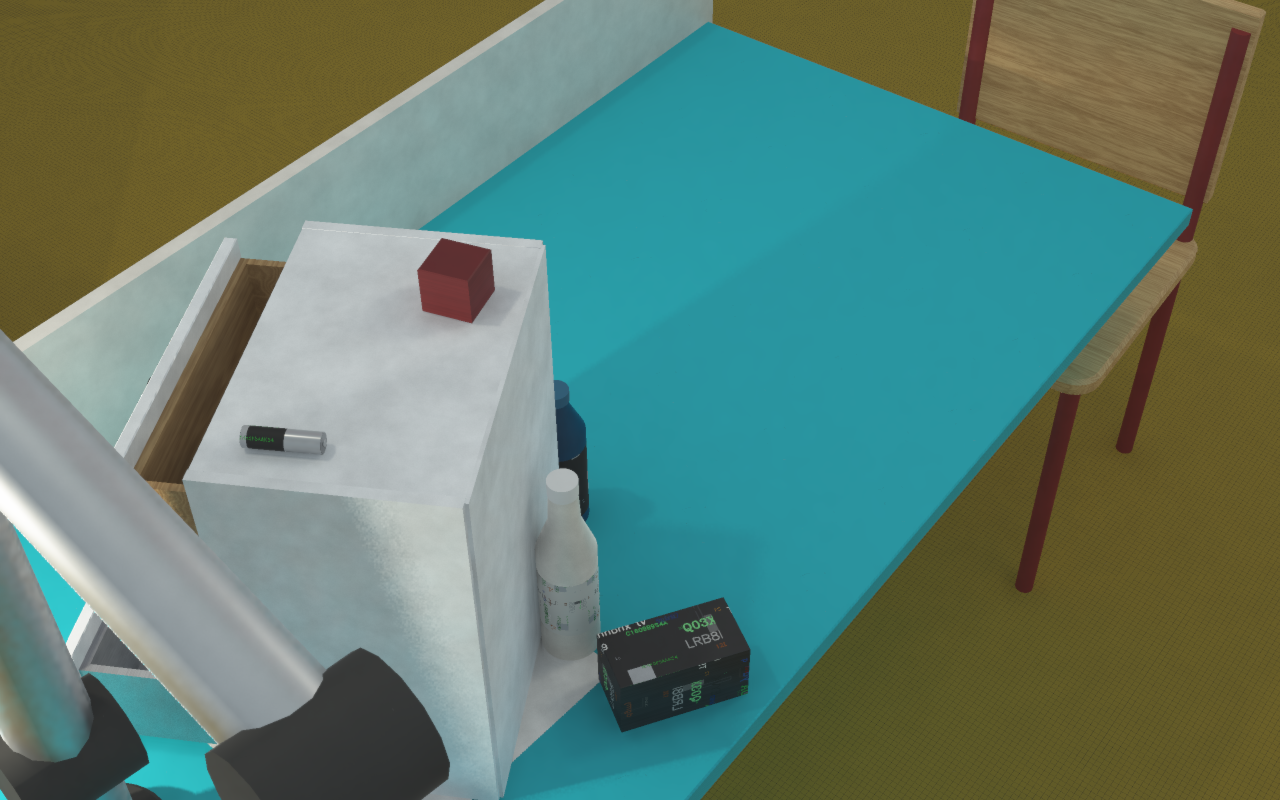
Report the depth value at point (438, 793). [feet] Round it. Digits only.
Answer:
5
How far is the battery seen at (283, 439) from where the picture was taken? [feet] Round it. Digits only.
Answer:
4
Point (449, 564) or the bottle seen at (567, 573): which one is nearer the camera?
Answer:
point (449, 564)
